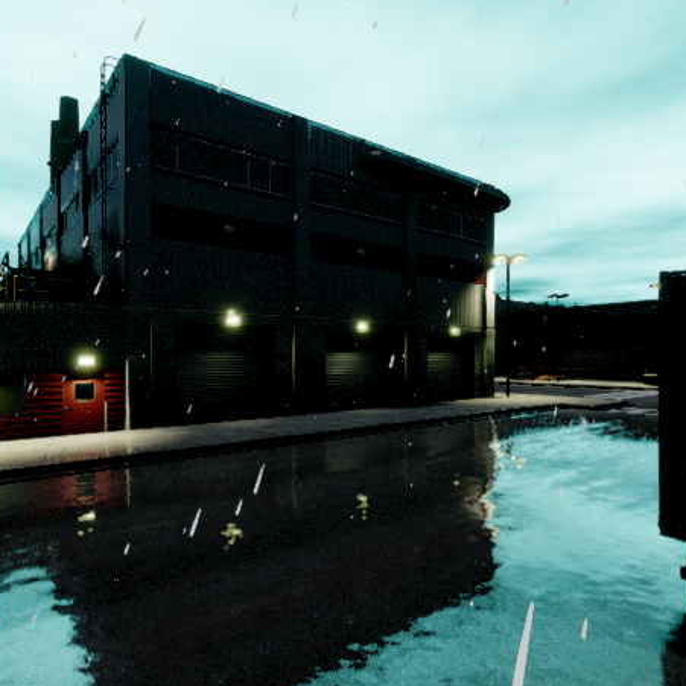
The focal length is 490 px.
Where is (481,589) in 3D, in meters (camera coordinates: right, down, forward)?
(1.87, 3.34, 6.52)

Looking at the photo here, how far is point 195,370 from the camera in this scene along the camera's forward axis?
70.5 ft

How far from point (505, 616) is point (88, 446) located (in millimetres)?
14178

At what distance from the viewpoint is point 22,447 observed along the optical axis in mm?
15281

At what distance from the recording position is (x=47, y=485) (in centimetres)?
1168

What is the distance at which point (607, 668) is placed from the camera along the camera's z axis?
487 centimetres

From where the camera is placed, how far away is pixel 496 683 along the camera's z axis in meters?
4.61

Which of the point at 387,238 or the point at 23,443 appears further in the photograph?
the point at 387,238

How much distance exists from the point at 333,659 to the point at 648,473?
459 inches

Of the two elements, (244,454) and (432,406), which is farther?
(432,406)

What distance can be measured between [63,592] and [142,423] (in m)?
13.8

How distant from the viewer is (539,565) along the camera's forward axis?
7316 mm

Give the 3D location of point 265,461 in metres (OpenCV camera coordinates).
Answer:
(-2.36, 3.61, 14.55)

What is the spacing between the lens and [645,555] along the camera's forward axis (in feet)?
25.2

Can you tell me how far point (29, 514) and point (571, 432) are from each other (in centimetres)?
1907

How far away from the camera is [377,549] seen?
7847mm

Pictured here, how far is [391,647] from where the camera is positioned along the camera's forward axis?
5.17m

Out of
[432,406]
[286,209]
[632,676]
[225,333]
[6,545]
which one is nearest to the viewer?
[632,676]

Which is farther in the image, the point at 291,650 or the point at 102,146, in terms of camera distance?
the point at 102,146

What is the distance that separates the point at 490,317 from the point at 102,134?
25936 mm

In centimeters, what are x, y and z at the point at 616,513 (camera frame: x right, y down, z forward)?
(548, 343, 980)

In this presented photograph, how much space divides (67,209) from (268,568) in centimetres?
3101

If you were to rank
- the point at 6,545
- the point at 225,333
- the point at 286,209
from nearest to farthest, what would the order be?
the point at 6,545, the point at 225,333, the point at 286,209
